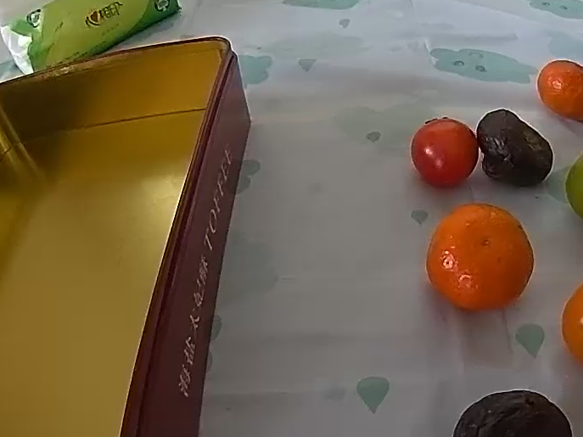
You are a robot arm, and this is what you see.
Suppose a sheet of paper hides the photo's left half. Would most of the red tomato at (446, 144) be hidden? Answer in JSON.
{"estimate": "no"}
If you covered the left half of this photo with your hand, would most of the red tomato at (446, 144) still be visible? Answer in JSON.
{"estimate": "yes"}
